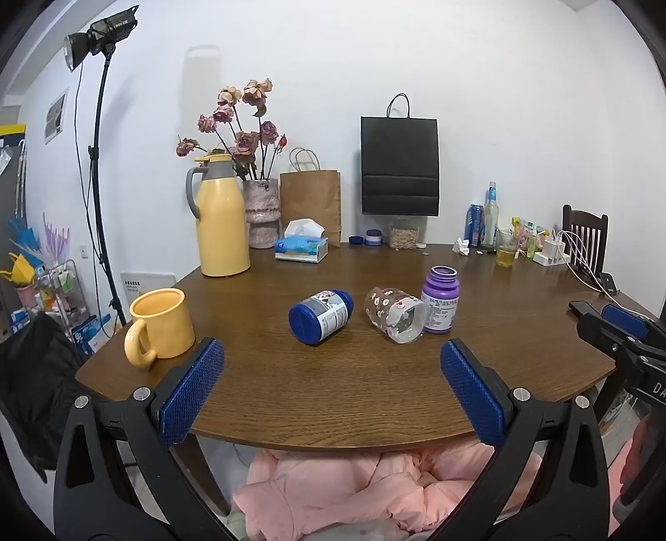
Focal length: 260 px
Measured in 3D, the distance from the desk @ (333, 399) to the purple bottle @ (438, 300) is 216 mm.
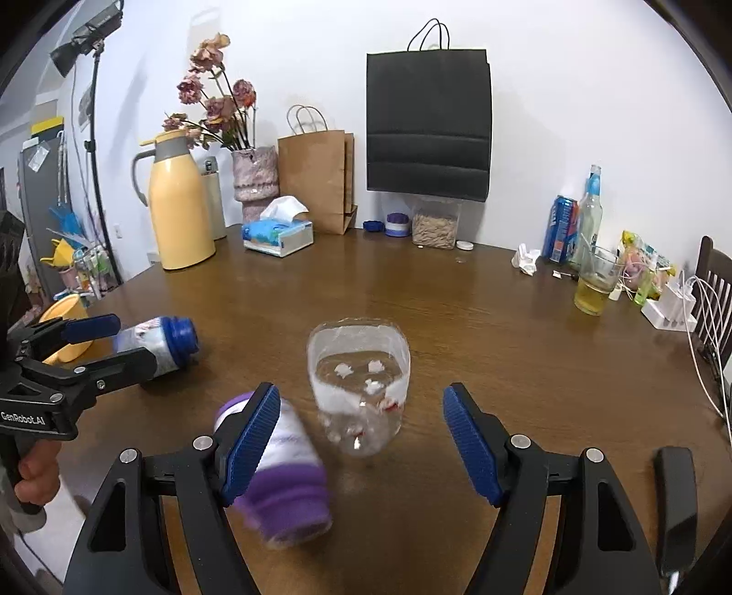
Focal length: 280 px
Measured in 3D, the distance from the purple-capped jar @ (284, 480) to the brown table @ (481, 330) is 301 mm.
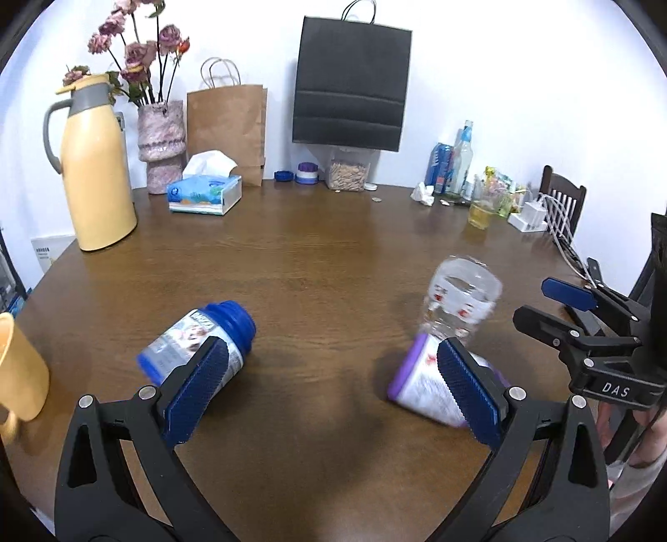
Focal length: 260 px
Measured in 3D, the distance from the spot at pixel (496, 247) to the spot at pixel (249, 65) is 752 mm.
